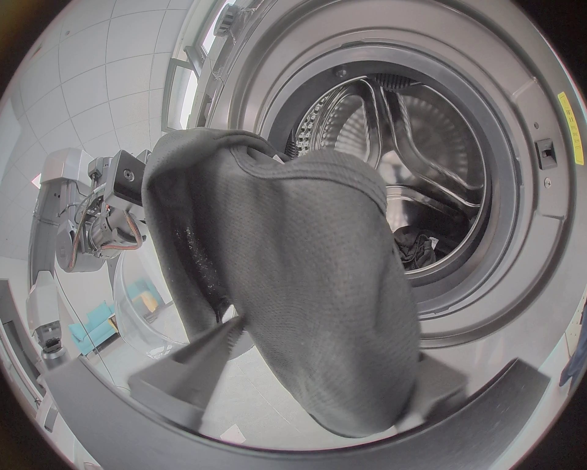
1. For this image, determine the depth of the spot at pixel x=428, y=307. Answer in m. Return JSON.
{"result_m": 0.139}
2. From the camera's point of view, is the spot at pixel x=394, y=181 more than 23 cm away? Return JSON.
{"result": true}
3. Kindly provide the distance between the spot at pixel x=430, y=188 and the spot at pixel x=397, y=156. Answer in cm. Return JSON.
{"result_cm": 10.9}
